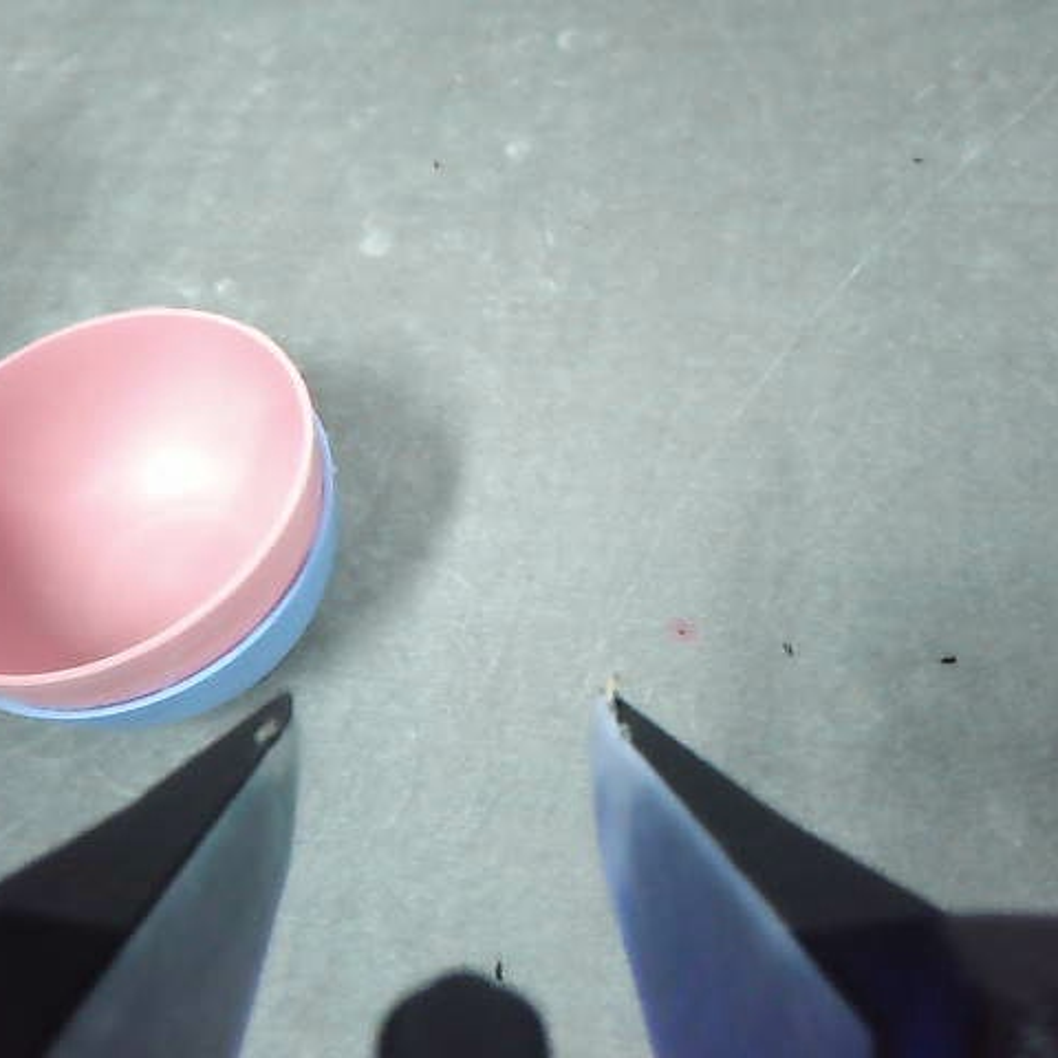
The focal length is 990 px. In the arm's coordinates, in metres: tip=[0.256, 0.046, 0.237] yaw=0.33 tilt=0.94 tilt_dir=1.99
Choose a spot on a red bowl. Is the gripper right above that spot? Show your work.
Red bowl: pixel (100, 512)
Where the gripper would land: (521, 1003)
Offset right in the image ~ -0.161 m
Offset up in the image ~ 0.172 m
Image right, in the arm's axes = (cos(yaw), sin(yaw)) = (cos(0.33), sin(0.33)) = (0.946, 0.324)
Image up, in the arm's axes = (-sin(yaw), cos(yaw)) = (-0.324, 0.946)
Move = offset right * image right + offset up * image up = -0.161 * (0.946, 0.324) + 0.172 * (-0.324, 0.946) = (-0.208, 0.111) m
Target = tip + move = (0.256, 0.046) + (-0.208, 0.111) = (0.048, 0.157) m
Distance to move = sqrt((-0.208)**2 + 0.111**2) = 0.236 m
Lined up (within 0.02 m)? 0.236 >= 0.02, so no
